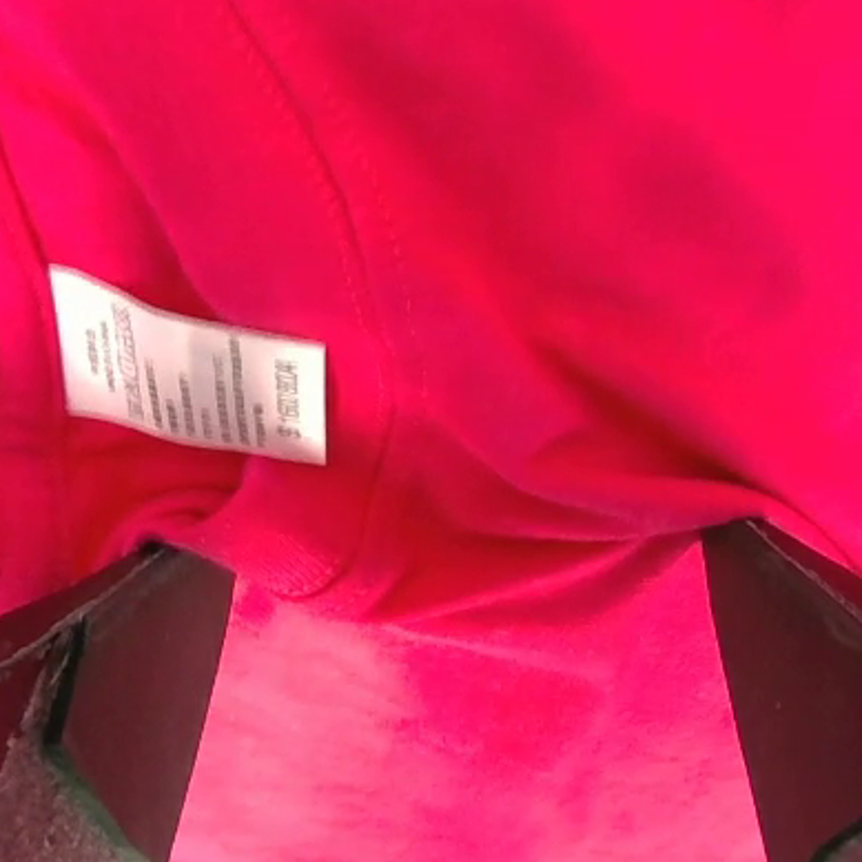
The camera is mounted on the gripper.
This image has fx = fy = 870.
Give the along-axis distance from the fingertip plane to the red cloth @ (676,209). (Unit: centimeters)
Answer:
Approximately 1.0 cm.
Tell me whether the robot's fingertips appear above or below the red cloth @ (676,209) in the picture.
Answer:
The robot's fingertips appear below the red cloth @ (676,209) in the picture.
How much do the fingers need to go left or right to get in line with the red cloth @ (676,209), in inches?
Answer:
From here, 1.1 in right.
